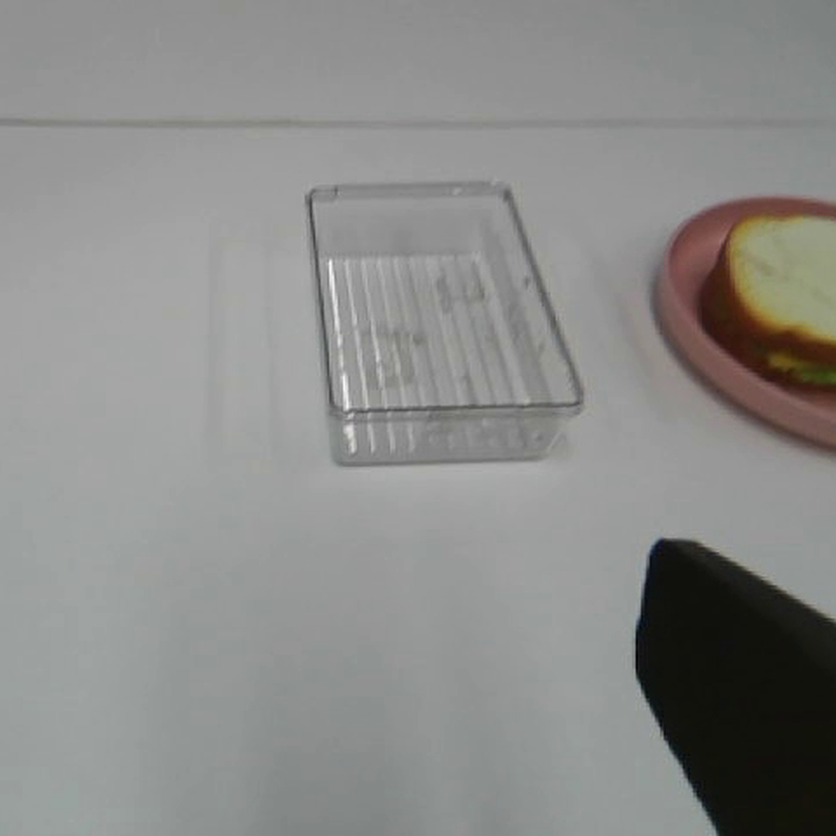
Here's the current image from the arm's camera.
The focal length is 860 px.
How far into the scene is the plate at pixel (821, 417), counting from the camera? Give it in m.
0.463 m
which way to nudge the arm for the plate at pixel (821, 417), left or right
right
